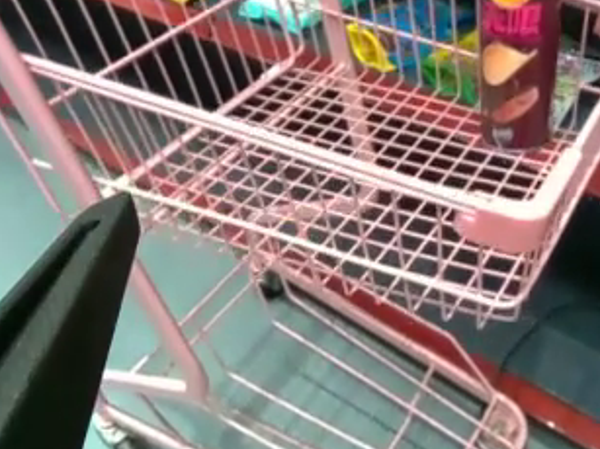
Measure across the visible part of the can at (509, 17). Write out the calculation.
Physical size ≈ 6.5 cm
Opposite edges: (477, 17), (559, 19)
Apparent size = √((559 - 477)² + (19 - 17)²) = 82 px
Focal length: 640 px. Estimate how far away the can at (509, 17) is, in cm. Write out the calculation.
Distance from the camera = focal length · physical size / apparent size = 640 · 6.5 / 82 = 50.7 cm
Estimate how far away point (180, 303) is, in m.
1.230
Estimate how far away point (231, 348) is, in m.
1.156
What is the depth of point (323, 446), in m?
1.018
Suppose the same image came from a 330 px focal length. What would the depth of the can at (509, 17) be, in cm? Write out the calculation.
Distance from the camera = focal length · physical size / apparent size = 330 · 6.5 / 82 = 26.2 cm
